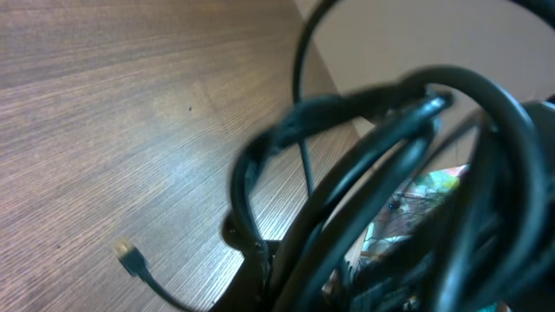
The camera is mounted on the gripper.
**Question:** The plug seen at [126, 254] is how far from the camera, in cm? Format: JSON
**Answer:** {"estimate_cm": 27.7}

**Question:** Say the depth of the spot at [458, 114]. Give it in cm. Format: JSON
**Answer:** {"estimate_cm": 69.7}

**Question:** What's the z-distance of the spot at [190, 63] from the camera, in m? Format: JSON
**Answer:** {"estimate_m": 0.408}

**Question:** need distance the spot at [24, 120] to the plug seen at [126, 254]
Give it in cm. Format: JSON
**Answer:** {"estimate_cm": 15.0}

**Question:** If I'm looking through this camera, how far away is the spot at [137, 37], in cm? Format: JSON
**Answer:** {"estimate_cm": 35.0}

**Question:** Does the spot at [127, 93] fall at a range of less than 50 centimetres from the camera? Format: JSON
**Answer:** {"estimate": true}

